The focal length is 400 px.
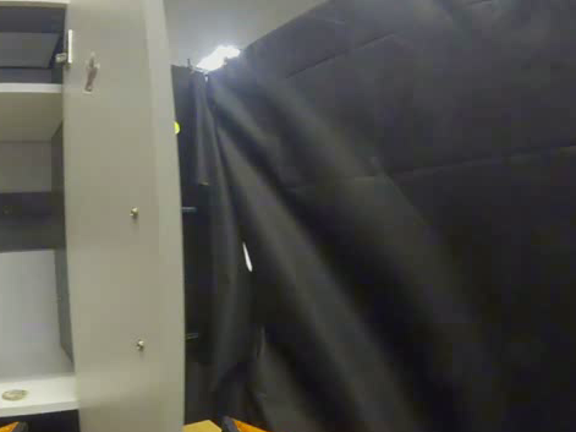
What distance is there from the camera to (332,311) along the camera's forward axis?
1032mm

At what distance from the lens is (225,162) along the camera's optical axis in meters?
1.334

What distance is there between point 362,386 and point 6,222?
927 mm

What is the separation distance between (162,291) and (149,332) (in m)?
0.037

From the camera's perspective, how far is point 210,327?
1111 mm

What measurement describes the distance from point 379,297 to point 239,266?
483mm

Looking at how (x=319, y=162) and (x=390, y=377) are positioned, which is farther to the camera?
(x=319, y=162)

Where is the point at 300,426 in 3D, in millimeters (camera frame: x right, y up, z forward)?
(92, -675, 1007)

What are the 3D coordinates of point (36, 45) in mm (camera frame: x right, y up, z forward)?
(-358, 331, 477)

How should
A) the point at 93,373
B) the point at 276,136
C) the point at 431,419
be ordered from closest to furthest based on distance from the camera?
the point at 93,373
the point at 431,419
the point at 276,136

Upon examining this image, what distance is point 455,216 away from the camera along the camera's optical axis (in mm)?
837

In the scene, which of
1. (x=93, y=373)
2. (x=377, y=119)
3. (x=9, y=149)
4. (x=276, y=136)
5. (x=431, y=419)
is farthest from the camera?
(x=276, y=136)

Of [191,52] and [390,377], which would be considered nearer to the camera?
[390,377]

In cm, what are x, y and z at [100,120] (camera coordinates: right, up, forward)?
(-14.7, 9.4, 28.9)

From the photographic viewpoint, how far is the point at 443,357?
0.814 metres

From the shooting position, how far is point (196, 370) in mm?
1040

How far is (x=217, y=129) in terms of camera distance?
138.4 centimetres

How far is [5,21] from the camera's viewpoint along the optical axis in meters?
0.381

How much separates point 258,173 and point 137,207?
41.30 inches

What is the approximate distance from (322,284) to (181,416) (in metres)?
0.879

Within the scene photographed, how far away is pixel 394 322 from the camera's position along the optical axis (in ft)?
2.996

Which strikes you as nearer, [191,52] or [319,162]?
[319,162]

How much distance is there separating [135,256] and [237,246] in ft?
3.339
